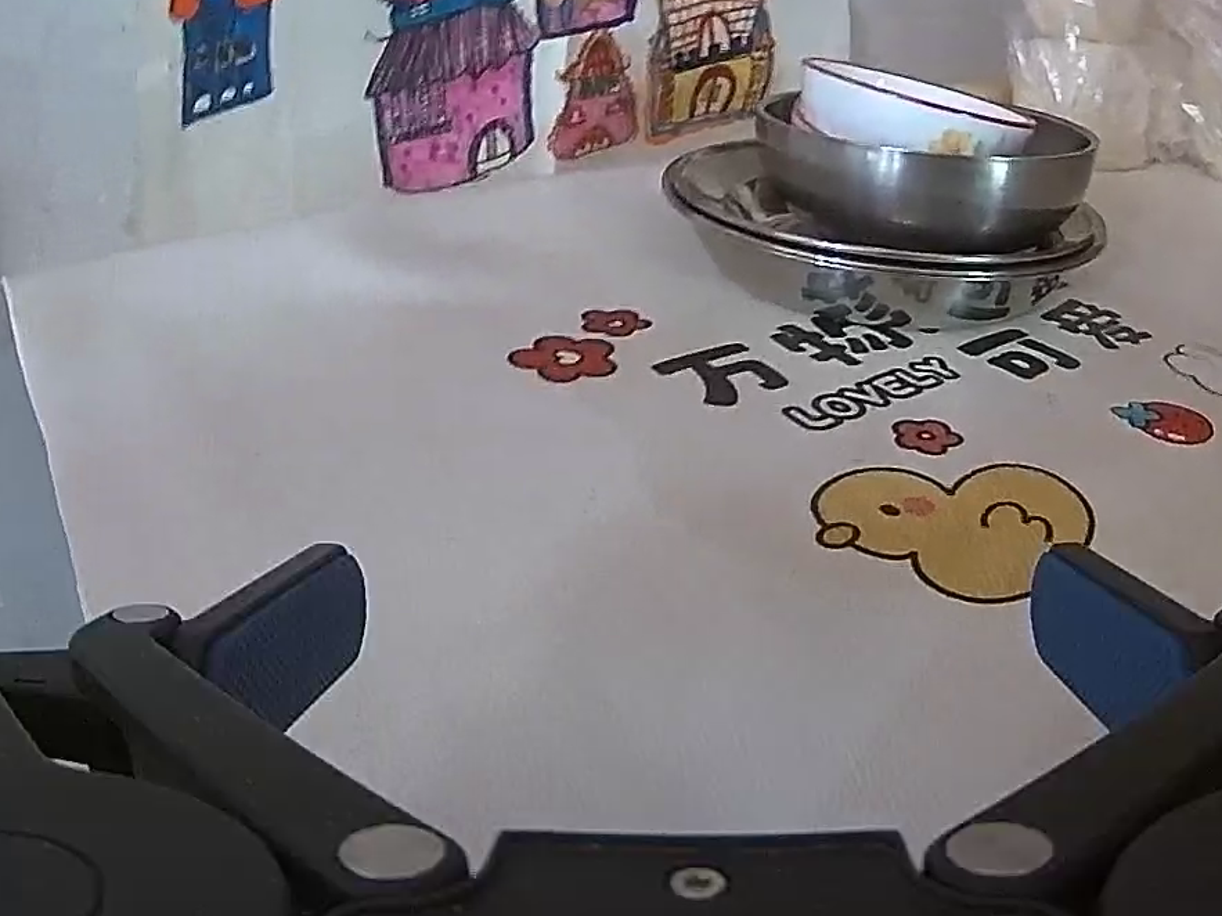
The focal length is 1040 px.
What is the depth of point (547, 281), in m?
0.364
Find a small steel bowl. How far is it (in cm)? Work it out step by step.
Location: (882, 197)
Endpoints: (767, 164), (1086, 191)
Apparent span = sqrt((1086 - 767)^2 + (191 - 164)^2) = 320 px
Physical span: about 11.2 cm
Depth = focal length * physical span / apparent span = 1040 * 11.2 / 320 = 36.4 cm
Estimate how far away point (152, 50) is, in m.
0.328
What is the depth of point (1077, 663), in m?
0.119
